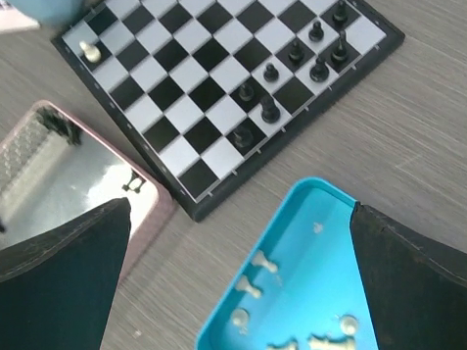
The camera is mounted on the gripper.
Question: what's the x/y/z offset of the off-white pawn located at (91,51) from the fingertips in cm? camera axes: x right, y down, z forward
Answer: (-17.0, -14.3, 27.6)

